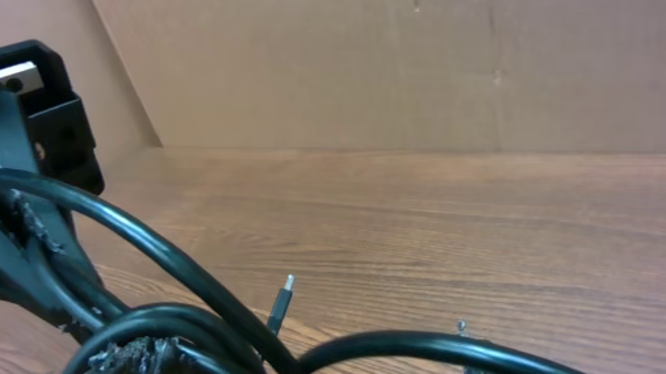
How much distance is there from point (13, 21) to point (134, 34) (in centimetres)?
22.8

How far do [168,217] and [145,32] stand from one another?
41.1cm

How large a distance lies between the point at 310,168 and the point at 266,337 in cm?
67.1

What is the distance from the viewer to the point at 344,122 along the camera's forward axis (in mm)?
761

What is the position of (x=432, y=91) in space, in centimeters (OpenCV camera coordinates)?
(15.0, -14.4, 65.3)

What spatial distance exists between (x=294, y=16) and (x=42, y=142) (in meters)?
0.585

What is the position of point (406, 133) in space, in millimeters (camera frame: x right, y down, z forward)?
(121, -88, 712)

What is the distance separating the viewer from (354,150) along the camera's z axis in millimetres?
784

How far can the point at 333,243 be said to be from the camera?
1.867 ft

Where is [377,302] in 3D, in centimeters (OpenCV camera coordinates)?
(4.8, 12.6, 46.1)

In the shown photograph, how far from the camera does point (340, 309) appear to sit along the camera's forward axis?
465mm

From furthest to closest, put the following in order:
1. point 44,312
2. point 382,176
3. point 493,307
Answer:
1. point 382,176
2. point 493,307
3. point 44,312

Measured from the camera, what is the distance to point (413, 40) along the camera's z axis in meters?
0.627

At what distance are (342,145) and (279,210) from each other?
0.636 feet

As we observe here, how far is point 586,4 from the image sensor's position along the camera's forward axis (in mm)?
508

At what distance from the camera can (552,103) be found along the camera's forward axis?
581 mm

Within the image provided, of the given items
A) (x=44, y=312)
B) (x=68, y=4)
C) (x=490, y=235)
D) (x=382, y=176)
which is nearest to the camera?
(x=44, y=312)

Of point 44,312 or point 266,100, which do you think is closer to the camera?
point 44,312

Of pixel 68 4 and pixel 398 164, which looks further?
pixel 68 4

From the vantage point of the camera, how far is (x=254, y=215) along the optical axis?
0.681 meters

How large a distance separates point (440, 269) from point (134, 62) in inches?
32.72

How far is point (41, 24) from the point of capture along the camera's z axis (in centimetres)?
88.8

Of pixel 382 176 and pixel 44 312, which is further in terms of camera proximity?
pixel 382 176
